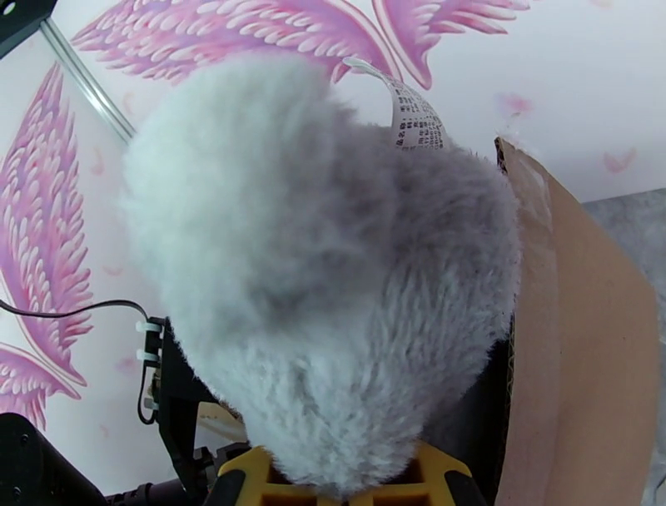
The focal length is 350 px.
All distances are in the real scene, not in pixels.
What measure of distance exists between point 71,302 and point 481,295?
766 millimetres

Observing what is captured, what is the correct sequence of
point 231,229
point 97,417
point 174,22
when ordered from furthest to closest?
point 97,417 → point 174,22 → point 231,229

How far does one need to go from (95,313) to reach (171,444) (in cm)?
61.5

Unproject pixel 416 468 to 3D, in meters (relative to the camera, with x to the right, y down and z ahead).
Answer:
(0.016, 0.046, 0.063)

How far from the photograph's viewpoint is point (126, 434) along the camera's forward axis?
575 mm

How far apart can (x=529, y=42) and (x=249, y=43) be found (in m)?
0.42

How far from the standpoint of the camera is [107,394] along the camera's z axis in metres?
0.57

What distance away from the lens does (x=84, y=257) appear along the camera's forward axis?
0.59 meters

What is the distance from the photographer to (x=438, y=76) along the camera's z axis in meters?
0.44

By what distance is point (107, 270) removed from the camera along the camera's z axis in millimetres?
633

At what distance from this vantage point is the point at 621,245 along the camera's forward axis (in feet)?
1.29

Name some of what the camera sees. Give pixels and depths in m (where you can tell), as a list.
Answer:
- plush [334, 275]: 0.055 m
- printed paper tag [411, 112]

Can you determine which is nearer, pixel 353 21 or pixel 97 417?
pixel 353 21

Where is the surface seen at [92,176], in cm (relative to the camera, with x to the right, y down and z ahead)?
(-55.8, -17.2, 62.1)

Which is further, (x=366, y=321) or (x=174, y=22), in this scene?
(x=174, y=22)

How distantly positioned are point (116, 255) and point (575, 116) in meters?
0.90

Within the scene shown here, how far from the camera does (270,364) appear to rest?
0.179 feet

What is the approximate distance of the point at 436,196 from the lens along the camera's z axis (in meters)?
0.06
